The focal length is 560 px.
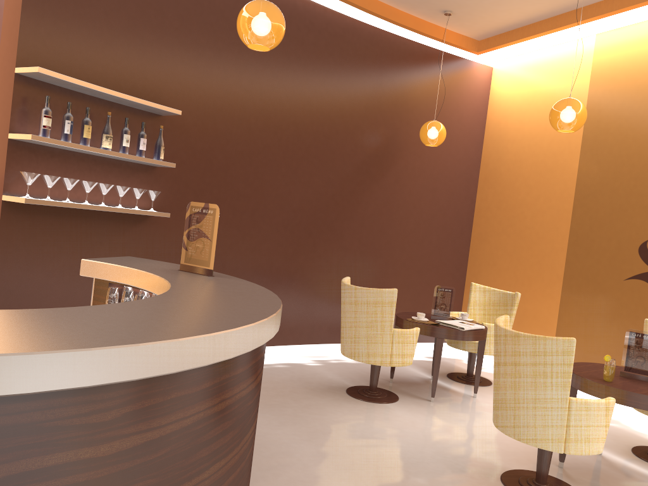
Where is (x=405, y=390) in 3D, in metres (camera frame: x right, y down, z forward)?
(0.78, 1.40, 5.34)

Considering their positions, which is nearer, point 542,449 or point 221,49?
point 542,449

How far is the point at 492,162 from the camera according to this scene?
7.30m

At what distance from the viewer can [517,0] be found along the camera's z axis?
578cm

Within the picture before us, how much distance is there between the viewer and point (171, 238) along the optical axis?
509cm

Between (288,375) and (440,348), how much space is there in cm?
146

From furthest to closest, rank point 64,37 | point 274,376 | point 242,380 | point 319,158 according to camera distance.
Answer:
point 319,158, point 274,376, point 64,37, point 242,380

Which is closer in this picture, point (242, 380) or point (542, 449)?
point (242, 380)

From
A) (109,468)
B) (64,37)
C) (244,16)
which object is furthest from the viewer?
(64,37)

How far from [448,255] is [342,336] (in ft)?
9.51

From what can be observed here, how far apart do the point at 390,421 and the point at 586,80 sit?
4326 millimetres

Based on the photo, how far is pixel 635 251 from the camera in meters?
5.49

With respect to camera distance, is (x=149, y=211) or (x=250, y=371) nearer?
(x=250, y=371)

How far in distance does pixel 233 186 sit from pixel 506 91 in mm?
3881

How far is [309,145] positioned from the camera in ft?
20.0

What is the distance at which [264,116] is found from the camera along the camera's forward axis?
18.7 ft

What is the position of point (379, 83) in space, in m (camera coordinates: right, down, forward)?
(0.65, -1.86, 6.57)

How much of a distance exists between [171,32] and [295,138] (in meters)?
1.67

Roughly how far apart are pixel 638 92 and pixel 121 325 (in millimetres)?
5704

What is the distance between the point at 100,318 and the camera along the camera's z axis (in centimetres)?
175

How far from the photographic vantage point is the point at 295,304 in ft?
20.3

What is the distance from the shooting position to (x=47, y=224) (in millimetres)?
4142

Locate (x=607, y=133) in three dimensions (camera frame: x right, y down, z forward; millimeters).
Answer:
(2963, -1149, 5871)
